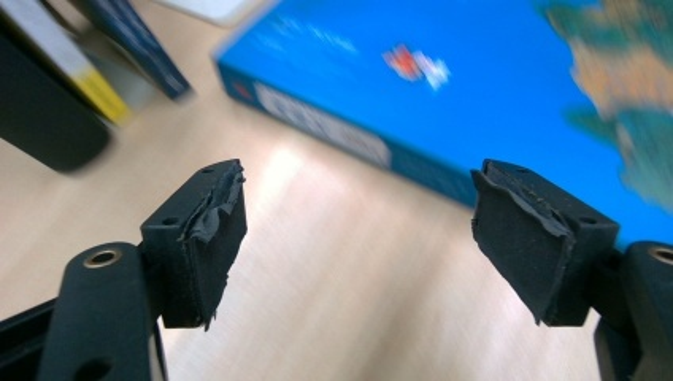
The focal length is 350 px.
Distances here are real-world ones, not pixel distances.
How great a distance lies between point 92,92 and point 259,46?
105 millimetres

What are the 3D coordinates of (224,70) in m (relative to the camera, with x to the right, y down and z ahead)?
(-0.067, -0.072, 0.204)

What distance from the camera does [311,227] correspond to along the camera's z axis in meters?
0.176

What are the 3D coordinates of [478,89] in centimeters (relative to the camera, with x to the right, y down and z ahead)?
(7.0, -5.0, 16.8)

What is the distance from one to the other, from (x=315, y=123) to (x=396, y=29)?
0.237ft

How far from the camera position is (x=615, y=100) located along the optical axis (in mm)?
155

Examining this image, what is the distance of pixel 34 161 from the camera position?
220mm

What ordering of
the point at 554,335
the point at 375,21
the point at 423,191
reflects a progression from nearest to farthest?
the point at 554,335
the point at 423,191
the point at 375,21

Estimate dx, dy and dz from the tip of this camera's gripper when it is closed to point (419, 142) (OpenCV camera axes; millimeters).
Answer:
(28, -24, 46)

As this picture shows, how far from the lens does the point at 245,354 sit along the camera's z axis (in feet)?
0.489

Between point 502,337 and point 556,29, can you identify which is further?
point 556,29

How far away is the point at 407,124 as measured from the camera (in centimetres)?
16.3

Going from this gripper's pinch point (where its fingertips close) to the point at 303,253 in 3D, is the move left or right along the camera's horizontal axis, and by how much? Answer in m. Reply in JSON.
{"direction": "left", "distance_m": 0.026}

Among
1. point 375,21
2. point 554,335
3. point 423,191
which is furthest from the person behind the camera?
point 375,21

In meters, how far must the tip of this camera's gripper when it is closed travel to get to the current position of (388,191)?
0.072

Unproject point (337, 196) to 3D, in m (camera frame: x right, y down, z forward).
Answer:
(0.000, 0.003, 0.183)

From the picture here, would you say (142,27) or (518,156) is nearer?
(518,156)

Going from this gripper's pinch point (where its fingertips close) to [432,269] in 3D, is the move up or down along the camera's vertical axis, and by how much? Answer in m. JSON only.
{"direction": "down", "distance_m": 0.034}

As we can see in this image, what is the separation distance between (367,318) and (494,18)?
0.174 metres

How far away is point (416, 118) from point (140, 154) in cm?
16.8

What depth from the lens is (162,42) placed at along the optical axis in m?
0.269

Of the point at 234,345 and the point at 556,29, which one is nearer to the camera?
the point at 234,345

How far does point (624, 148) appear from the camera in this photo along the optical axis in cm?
14.3

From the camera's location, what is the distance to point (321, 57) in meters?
0.192

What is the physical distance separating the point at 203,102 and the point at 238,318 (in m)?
0.145

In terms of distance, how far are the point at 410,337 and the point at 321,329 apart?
0.125 feet

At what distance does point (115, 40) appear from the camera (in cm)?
20.9
